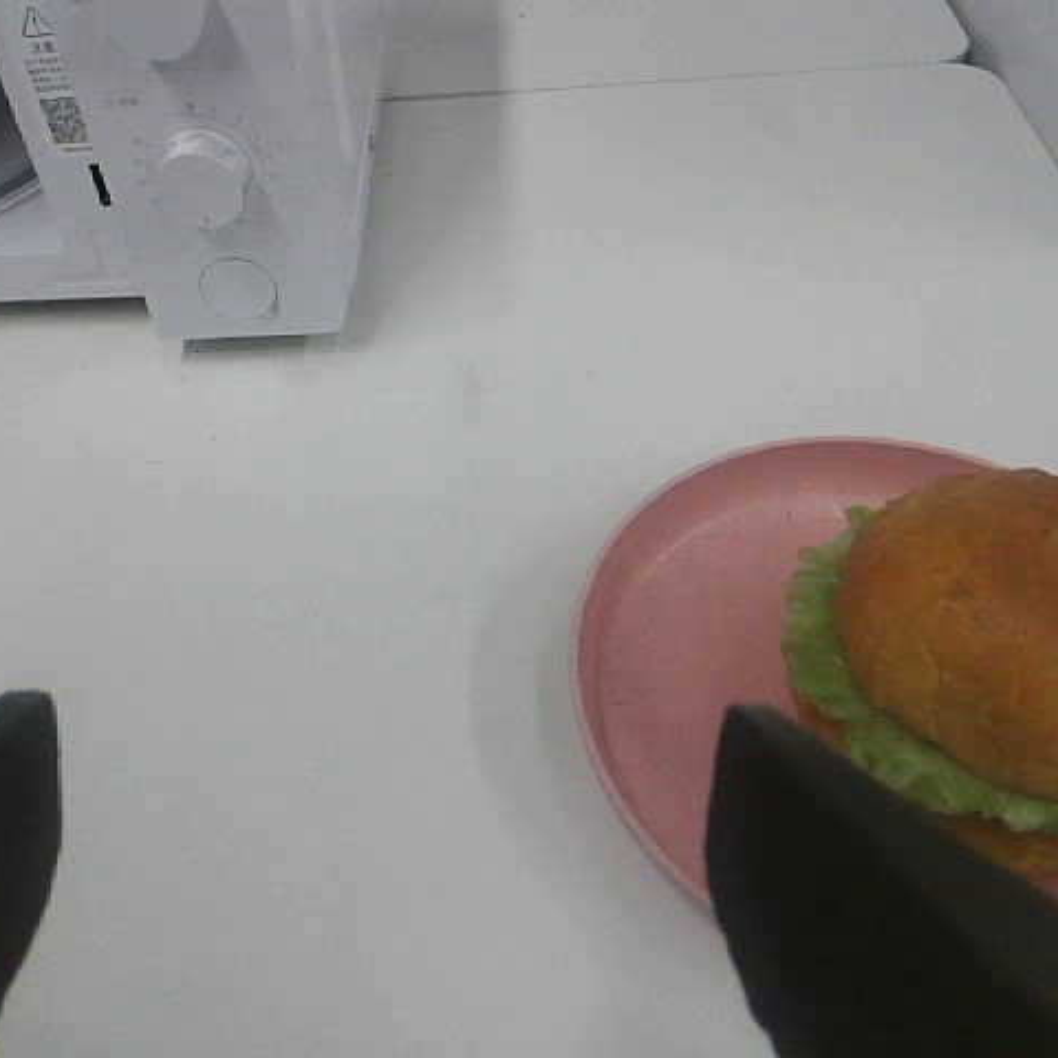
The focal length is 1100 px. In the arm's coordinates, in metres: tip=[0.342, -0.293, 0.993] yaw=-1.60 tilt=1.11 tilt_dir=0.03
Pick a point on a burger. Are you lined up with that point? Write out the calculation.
Burger: pixel (970, 638)
Where the gripper would land if it went straight down: below the picture
Offset right in the picture ≈ 0.141 m
Offset up in the picture ≈ 0.109 m
Picture right, in the arm's axes = (cos(yaw), sin(yaw)) = (cos(-1.60), sin(-1.60)) = (-0.029, -1.000)
Picture up, in the arm's axes = (-sin(yaw), cos(yaw)) = (1.000, -0.029)
Move = offset right × picture right + offset up × picture up = 0.141 × (-0.029, -1.000) + 0.109 × (1.000, -0.029) = (0.105, -0.144) m
Goal = tip + move = (0.342, -0.293) + (0.105, -0.144) = (0.447, -0.437) m
Length of the move = √(0.105² + (-0.144)²) = 0.178 m
Lined up (within 0.02 m)? 0.178 ≥ 0.02, so no
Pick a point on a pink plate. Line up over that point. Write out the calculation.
Pink plate: pixel (691, 638)
Where the gripper would land if it went straight down: below the picture
Offset right in the picture ≈ 0.089 m
Offset up in the picture ≈ 0.169 m
Picture right, in the arm's axes = (cos(yaw), sin(yaw)) = (cos(-1.60), sin(-1.60)) = (-0.029, -1.000)
Picture up, in the arm's axes = (-sin(yaw), cos(yaw)) = (1.000, -0.029)
Move = offset right × picture right + offset up × picture up = 0.089 × (-0.029, -1.000) + 0.169 × (1.000, -0.029) = (0.166, -0.094) m
Goal = tip + move = (0.342, -0.293) + (0.166, -0.094) = (0.508, -0.387) m
Length of the move = √(0.166² + (-0.094)²) = 0.191 m
Lined up to begin with (within 0.02 m)? 0.191 ≥ 0.02, so no
